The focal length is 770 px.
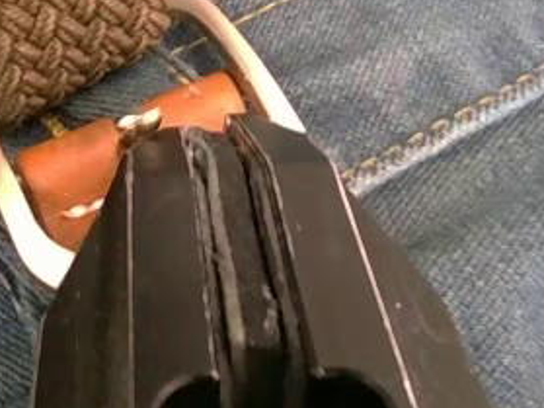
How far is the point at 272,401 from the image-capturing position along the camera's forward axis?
6.3 cm

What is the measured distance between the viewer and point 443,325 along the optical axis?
6.5cm

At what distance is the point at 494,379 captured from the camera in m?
0.095

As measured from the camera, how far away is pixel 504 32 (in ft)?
0.412

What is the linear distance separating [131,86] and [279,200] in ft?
0.164

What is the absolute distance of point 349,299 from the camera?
0.064 meters

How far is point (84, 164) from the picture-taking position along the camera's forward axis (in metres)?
0.099

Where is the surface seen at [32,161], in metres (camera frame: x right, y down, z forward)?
(-0.032, -0.006, 0.098)

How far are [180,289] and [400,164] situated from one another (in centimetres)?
5.8

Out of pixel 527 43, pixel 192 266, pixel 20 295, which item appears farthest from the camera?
pixel 527 43

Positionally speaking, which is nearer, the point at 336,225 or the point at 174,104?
the point at 336,225

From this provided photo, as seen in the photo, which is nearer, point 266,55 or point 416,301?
point 416,301

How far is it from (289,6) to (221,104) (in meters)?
0.025

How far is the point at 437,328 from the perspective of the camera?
0.064m

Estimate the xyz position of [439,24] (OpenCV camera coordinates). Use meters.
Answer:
(0.026, -0.029, 0.125)

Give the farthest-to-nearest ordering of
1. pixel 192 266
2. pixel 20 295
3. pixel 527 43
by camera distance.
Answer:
pixel 527 43, pixel 20 295, pixel 192 266

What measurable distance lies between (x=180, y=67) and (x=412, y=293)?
62 mm

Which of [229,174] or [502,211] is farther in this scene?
[502,211]

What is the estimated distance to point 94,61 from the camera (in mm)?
106

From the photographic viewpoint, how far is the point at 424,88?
0.118 metres

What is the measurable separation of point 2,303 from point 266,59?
0.175 feet

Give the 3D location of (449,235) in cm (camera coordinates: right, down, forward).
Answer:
(2.4, 0.4, 10.9)
